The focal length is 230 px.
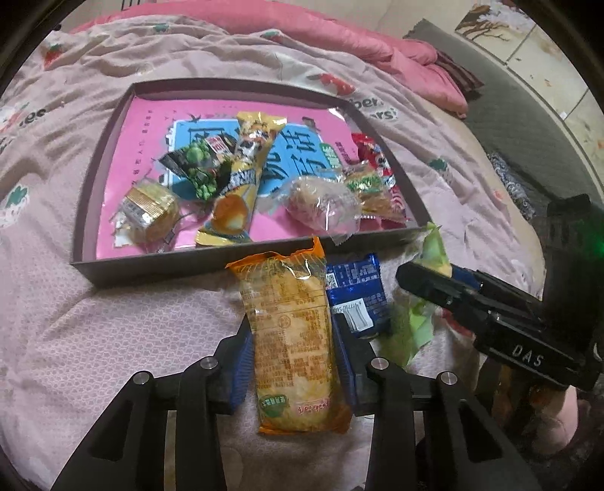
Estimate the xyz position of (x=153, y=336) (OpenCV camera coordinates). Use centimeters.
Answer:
(-8.5, 4.6, 11.3)

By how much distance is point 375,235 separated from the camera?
172 millimetres

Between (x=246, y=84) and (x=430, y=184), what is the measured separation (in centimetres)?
30.2

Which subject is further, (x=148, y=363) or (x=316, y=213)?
(x=316, y=213)

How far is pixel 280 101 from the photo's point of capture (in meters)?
0.257

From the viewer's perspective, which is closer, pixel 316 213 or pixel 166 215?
pixel 166 215

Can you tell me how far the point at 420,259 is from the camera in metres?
0.142

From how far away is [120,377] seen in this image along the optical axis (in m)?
0.092

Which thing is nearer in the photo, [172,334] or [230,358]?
[230,358]

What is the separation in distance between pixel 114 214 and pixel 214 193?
3.12 inches

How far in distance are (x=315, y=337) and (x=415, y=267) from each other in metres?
0.076

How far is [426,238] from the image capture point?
148 mm

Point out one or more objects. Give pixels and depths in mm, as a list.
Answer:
- tray (151, 266): 112 mm
- orange snack packet (293, 332): 99 mm

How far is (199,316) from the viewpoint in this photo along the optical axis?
0.129 meters

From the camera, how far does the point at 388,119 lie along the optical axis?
325mm

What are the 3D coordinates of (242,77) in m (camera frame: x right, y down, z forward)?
(-0.084, -0.277, 0.270)

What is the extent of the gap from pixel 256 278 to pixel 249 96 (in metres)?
0.253

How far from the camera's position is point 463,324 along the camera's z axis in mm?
101
